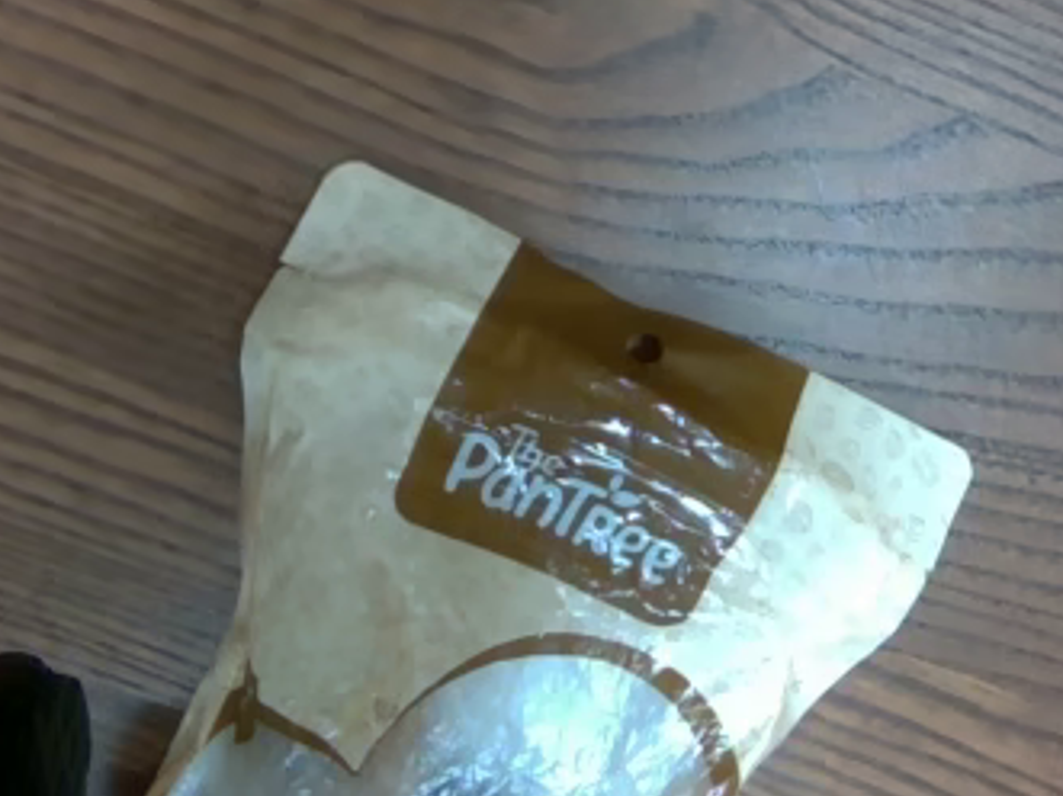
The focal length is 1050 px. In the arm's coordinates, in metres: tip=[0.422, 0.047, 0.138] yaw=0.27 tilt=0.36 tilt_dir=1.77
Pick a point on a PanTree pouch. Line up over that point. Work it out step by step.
PanTree pouch: at (592, 524)
Spot straight below the gripper: (552, 457)
Offset right in the picture ≈ 0.008 m
Offset up in the picture ≈ -0.015 m
Picture right, in the arm's axes = (cos(yaw), sin(yaw)) = (cos(0.27), sin(0.27)) = (0.964, 0.267)
Picture up, in the arm's axes = (-sin(yaw), cos(yaw)) = (-0.267, 0.964)
Move = offset right × picture right + offset up × picture up = 0.008 × (0.964, 0.267) + (-0.015) × (-0.267, 0.964) = (0.012, -0.012) m
Target = tip + move = (0.422, 0.047) + (0.012, -0.012) = (0.434, 0.035) m
Length of the move = √(0.012² + (-0.012)²) = 0.017 m
Lined up to begin with (within 0.02 m)? 0.017 < 0.02, so yes
